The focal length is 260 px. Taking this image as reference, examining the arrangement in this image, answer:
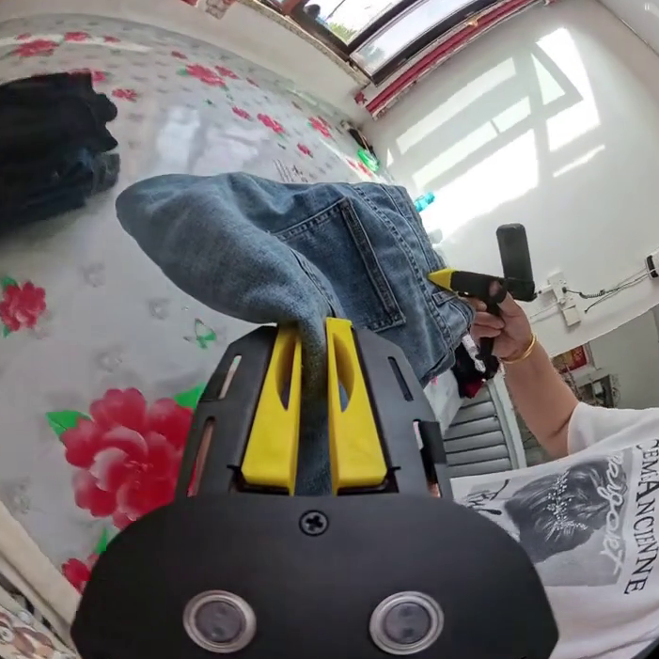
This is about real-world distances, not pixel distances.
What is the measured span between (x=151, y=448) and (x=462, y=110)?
220.6cm

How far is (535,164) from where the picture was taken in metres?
1.10

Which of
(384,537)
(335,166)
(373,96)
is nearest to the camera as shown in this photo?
(384,537)

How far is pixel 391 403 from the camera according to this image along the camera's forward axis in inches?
3.20

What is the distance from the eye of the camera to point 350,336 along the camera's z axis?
0.356 ft

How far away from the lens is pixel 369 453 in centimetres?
6.8

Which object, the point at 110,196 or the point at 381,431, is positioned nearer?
the point at 381,431

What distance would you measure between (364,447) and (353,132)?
7.240ft

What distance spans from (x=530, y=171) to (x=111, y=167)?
1.91 metres

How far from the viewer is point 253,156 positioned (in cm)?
69.9

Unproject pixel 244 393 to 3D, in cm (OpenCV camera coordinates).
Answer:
(-2.7, 2.0, 8.0)

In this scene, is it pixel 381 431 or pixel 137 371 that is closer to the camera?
pixel 381 431

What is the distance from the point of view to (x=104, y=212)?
33.1 centimetres

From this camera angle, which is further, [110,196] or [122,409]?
[110,196]

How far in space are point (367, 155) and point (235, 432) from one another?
192.7 centimetres

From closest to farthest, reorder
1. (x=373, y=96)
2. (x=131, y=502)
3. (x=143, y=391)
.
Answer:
(x=131, y=502) < (x=143, y=391) < (x=373, y=96)

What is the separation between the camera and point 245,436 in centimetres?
6.9

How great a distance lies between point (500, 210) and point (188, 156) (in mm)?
1638

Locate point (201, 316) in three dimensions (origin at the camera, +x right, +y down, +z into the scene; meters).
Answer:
(-0.215, -0.021, 0.413)

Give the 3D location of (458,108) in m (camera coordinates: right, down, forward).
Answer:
(0.893, -1.472, 1.277)

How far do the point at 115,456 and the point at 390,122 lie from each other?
2310 millimetres

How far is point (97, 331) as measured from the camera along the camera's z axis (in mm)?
283

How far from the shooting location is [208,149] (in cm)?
56.7
